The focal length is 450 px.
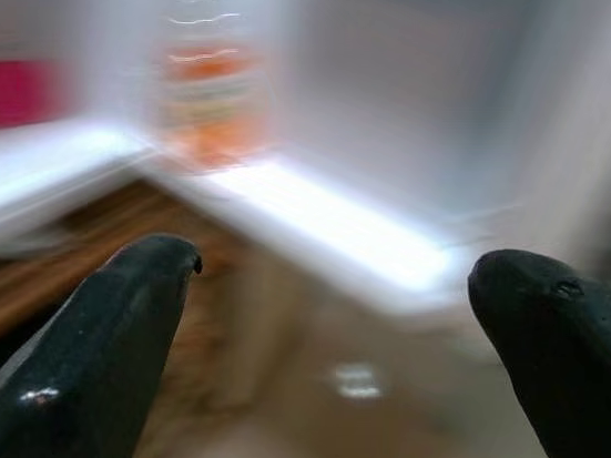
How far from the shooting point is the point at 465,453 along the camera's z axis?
814mm

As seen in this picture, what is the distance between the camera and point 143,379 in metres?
0.07

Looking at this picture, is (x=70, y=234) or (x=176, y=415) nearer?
(x=70, y=234)

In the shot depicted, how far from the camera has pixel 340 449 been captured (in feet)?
2.80

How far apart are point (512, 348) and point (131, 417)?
6.9cm

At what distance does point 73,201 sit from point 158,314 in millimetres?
361

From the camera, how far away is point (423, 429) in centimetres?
83.6

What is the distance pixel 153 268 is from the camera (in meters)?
0.08

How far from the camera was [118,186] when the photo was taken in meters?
0.41

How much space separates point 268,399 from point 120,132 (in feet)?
1.97

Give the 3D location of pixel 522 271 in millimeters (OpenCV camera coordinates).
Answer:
(40, 8, 82)

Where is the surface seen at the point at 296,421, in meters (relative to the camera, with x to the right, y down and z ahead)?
(-0.017, 0.363, 0.845)

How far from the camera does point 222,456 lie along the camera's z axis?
0.90 m

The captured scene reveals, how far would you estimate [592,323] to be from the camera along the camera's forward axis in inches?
2.63

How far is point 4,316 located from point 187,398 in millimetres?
583

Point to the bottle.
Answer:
(206,91)

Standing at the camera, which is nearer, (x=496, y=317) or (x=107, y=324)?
(x=107, y=324)

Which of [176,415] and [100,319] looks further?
[176,415]
